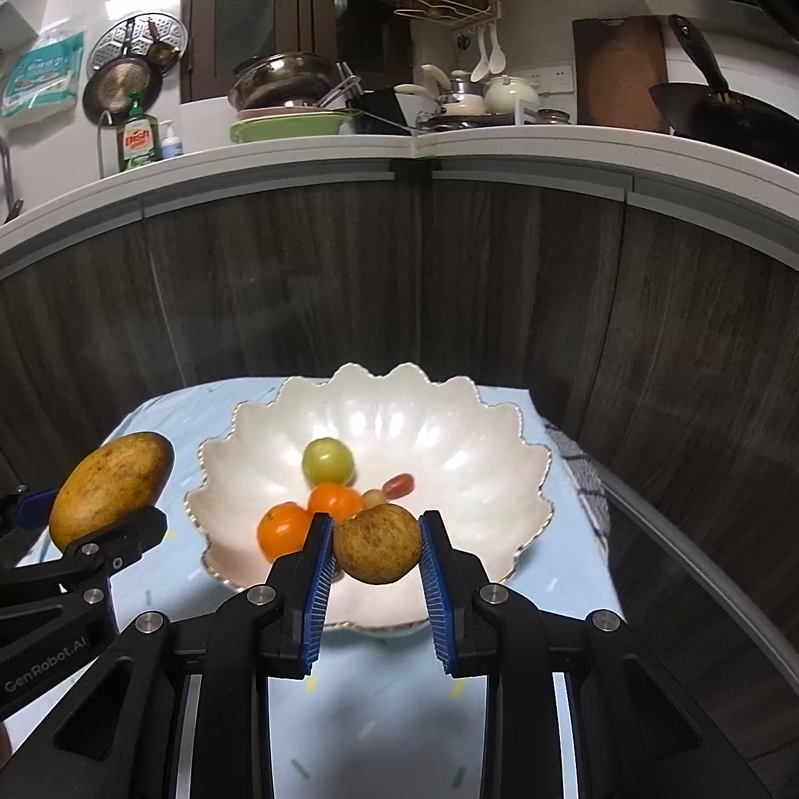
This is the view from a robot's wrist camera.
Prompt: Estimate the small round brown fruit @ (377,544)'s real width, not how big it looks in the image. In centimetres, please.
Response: My estimate is 2.6 centimetres.

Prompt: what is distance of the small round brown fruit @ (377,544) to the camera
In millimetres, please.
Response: Roughly 103 millimetres from the viewpoint.

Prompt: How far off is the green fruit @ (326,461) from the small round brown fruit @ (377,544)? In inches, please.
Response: Approximately 8.7 inches.

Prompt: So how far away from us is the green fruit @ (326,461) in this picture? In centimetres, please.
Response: The green fruit @ (326,461) sits about 32.0 centimetres away.

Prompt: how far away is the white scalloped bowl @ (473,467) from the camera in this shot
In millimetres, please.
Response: It's 338 millimetres away.

